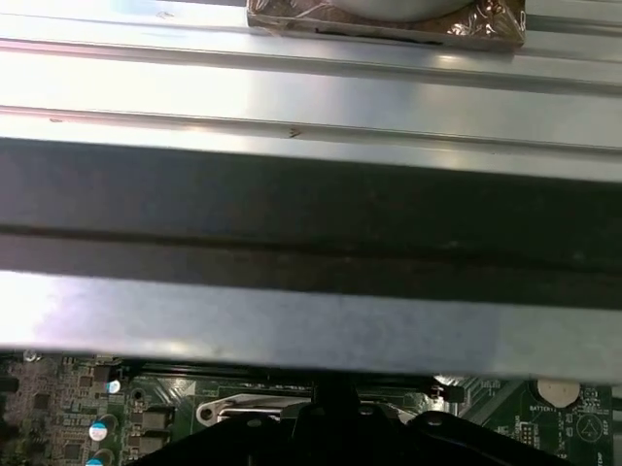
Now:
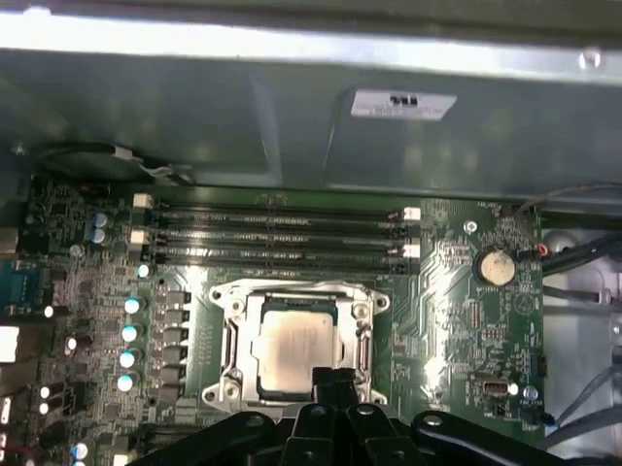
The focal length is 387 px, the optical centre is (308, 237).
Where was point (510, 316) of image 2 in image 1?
[572, 443]
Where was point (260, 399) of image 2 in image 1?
out of view
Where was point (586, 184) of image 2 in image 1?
out of view
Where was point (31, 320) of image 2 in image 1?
out of view
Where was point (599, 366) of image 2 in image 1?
out of view
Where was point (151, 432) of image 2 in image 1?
out of view
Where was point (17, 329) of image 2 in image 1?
out of view
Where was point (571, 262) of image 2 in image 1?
out of view
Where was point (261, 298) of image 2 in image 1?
hidden
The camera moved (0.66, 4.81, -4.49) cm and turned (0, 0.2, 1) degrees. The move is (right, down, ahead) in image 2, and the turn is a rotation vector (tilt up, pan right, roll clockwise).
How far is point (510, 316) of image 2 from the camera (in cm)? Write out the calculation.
Same point in image 1: (572, 443)
Lens distortion: small
With the camera's turn undone = (572, 443) rotated by (0, -0.2, -1) degrees = (574, 438)
Shift in y = 438 − 316 = 122 px
Pixels from centre = 438 − 237 = 201 px
Depth = (focal length × move down − pixels from centre × move ahead) / shift = (387 × 4.81 − 201 × (-4.49)) / 122 = (1861.47 − (-902.49)) / 122 = 2763.96 / 122 = 22.7 cm
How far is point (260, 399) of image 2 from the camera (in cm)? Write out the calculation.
Same point in image 1: out of view, so can't triangulate
Estimated depth ≈ 21.0 cm
